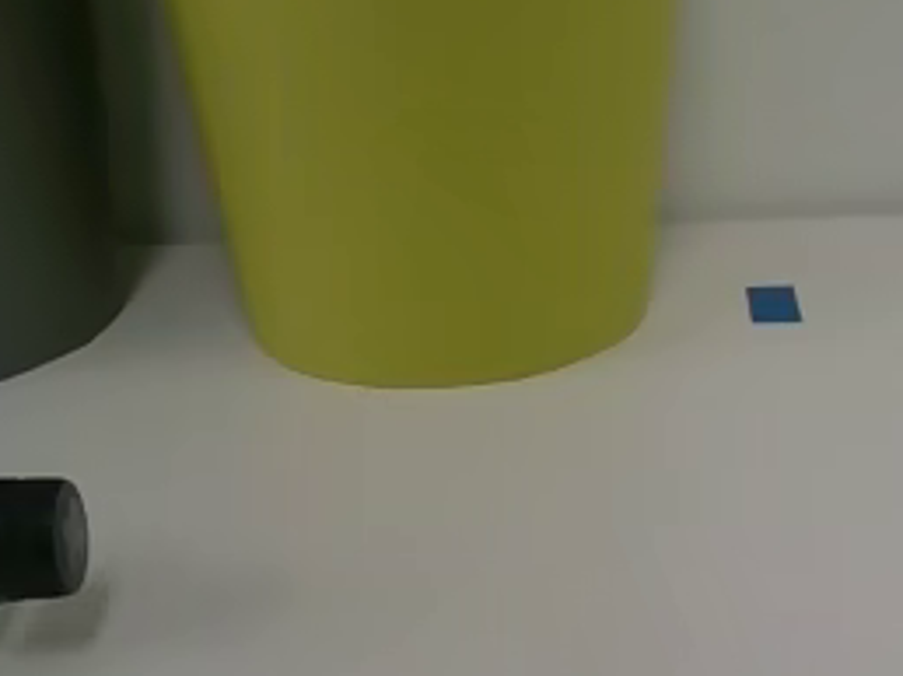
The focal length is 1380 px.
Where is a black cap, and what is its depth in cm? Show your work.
Position in the image: (8, 537)
Opposite edges: (28, 481), (28, 597)
Size in pixels = 597 - 481 = 116 px
True size: about 2.8 cm
Depth = focal length * true size / size in pixels = 1380 * 2.8 / 116 = 33.3 cm
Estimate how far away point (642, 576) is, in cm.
37.3
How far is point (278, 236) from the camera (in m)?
0.469
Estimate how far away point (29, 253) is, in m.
0.497
